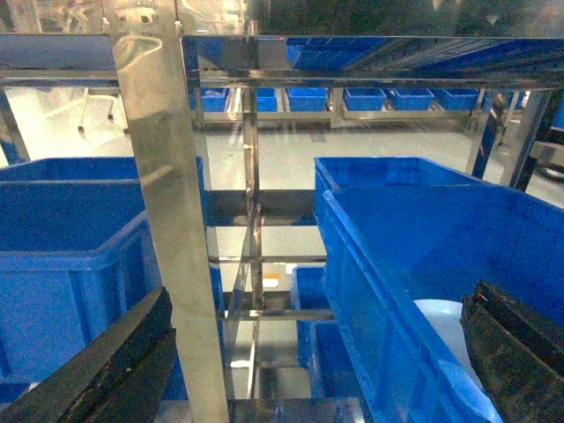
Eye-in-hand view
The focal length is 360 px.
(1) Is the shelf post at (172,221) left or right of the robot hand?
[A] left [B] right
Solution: A
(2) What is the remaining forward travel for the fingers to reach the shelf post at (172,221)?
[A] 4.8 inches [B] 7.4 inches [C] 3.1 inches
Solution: A
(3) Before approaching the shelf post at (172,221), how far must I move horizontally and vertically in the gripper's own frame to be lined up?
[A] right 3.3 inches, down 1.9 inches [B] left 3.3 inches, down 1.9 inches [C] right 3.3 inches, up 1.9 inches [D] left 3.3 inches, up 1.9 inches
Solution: B
